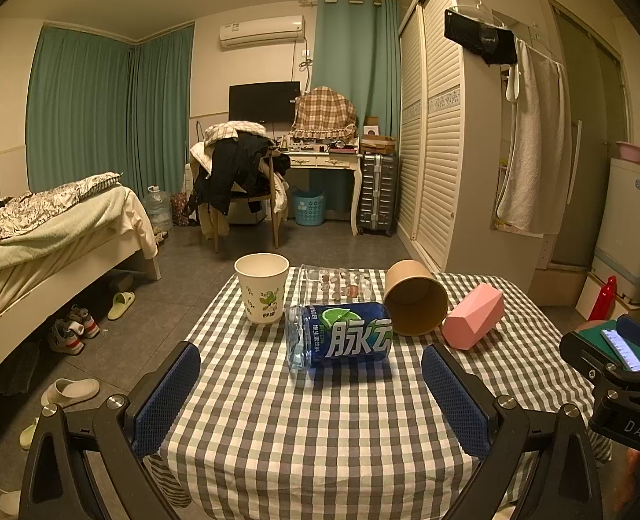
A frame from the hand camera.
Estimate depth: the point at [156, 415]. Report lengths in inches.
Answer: 2.6 in.
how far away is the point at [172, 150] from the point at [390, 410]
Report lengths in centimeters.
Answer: 332.7 cm.
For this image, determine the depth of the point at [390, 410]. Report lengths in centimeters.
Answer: 22.7 cm.
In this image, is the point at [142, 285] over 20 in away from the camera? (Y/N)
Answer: Y.
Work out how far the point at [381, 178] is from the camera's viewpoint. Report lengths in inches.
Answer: 84.1 in.
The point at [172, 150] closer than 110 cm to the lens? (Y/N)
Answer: N.
